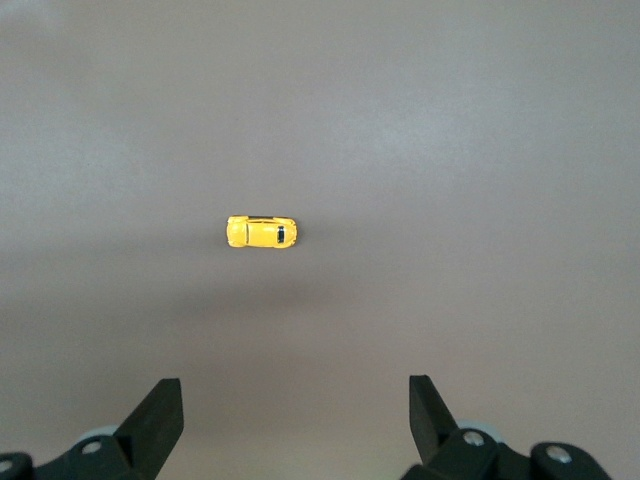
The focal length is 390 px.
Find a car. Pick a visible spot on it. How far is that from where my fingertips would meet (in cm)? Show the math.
Where the fingertips would meet: pixel (297, 382), depth ≈ 16.4 cm
Car: pixel (276, 232), depth ≈ 57.8 cm
Forward = object depth - fingertip depth = 57.8 - 16.4 = 41.4 cm
Right of the fingertips ≈ -5.8 cm
Down from the fingertips ≈ -7.3 cm
Distance = √(forward² + right² + down²) = √(41.4² + (-5.8)² + (-7.3)²) = 42.4 cm
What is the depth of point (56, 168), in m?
0.614
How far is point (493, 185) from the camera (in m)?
0.570
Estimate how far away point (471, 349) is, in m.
0.612
